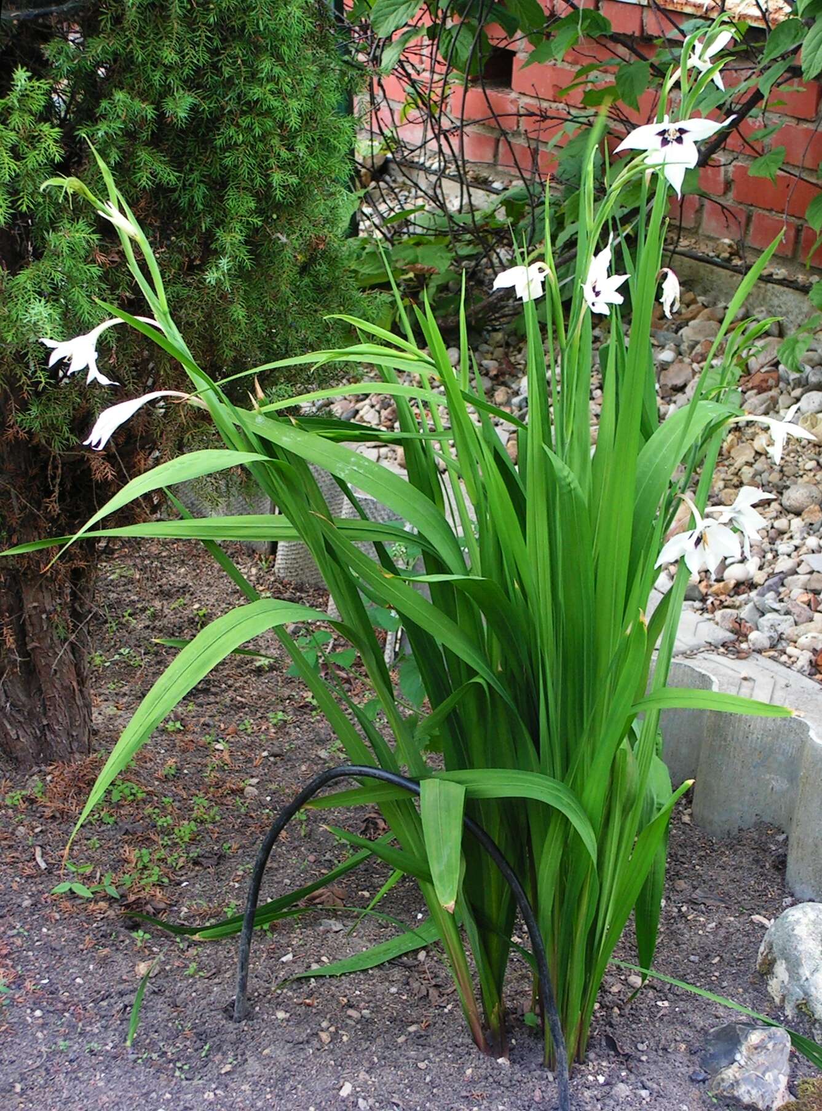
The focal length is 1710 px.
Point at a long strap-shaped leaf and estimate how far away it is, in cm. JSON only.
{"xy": [189, 678], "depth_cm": 146.5}
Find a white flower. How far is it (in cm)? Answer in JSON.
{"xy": [86, 350], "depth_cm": 156.6}
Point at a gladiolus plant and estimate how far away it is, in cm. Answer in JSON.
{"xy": [493, 588], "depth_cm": 158.1}
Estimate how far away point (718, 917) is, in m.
2.140
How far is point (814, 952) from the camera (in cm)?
194.0
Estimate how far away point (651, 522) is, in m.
1.682
